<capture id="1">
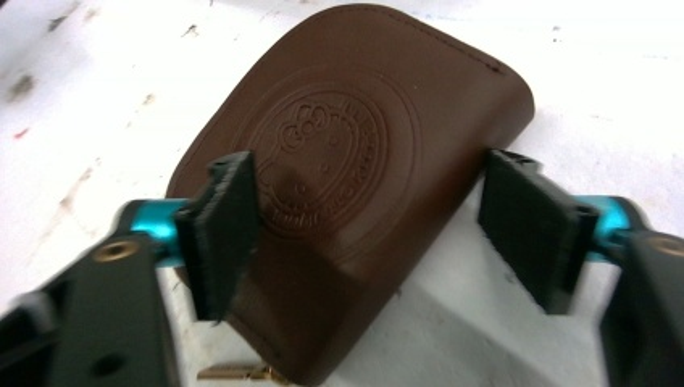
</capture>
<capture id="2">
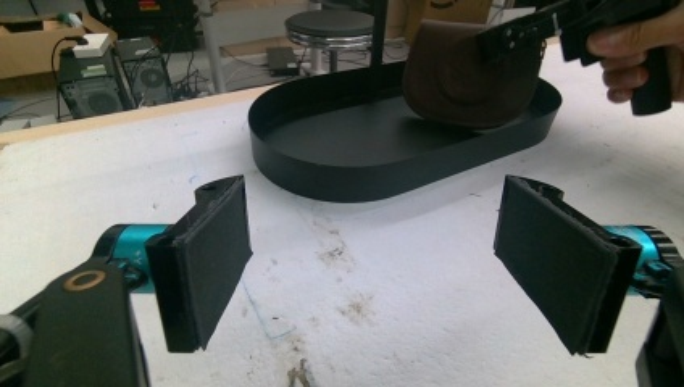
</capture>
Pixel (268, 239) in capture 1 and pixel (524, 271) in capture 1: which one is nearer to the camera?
pixel (524, 271) in capture 1

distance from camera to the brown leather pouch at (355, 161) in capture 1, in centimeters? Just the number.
9.6

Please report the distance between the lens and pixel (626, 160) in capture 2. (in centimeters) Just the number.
29.4

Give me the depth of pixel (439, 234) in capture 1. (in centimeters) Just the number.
10.4

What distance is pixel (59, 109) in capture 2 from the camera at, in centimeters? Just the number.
156.6

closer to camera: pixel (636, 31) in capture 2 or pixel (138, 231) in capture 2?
pixel (138, 231) in capture 2

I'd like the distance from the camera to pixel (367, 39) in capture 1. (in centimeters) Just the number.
11.0

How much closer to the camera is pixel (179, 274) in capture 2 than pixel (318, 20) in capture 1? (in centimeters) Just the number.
6.0

